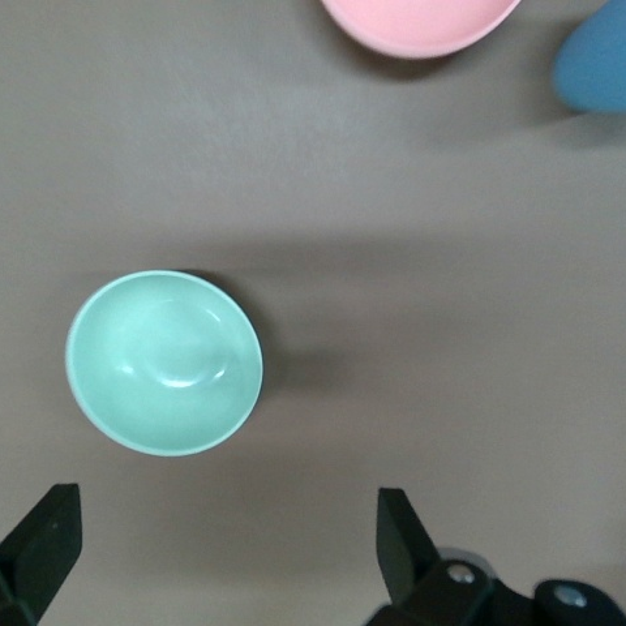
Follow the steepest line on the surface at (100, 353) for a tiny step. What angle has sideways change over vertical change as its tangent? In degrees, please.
40
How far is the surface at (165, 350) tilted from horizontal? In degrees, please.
6
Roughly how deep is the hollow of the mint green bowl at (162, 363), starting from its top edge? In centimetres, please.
4.4
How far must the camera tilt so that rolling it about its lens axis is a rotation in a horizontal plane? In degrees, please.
16
